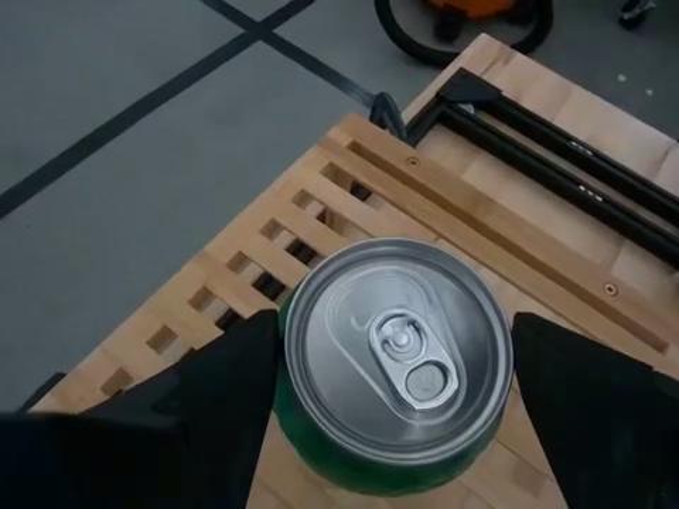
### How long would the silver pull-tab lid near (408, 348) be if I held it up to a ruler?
24 mm

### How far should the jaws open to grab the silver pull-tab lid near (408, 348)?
15 mm

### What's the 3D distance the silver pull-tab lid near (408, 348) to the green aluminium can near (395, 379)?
8 mm

